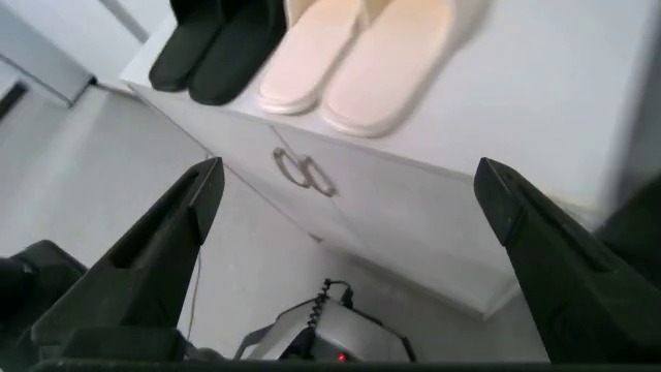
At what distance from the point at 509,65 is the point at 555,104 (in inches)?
2.06

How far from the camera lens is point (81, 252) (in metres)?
1.48

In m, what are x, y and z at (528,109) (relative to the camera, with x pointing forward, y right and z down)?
(0.281, 0.167, -0.064)

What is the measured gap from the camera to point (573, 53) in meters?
0.29

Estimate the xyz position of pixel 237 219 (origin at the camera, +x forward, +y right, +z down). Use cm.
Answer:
(126.6, -34.9, 12.9)

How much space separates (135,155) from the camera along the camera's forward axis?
152.2cm

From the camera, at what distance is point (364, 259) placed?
1.09 meters

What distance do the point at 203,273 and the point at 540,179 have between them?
1.21m

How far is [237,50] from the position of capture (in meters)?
0.41

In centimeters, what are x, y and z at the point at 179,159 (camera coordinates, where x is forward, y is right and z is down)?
(143.6, -64.4, -10.9)

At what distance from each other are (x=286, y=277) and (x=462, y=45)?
0.98 meters

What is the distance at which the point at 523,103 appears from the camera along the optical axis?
0.28 metres

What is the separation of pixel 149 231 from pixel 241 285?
118.2 centimetres

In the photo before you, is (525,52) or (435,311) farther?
(435,311)

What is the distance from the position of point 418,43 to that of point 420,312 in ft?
2.89

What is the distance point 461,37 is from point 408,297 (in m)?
0.87

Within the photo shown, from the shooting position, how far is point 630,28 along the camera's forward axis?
11.32 inches

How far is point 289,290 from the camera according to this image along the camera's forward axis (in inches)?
44.63

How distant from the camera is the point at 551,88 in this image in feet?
0.93
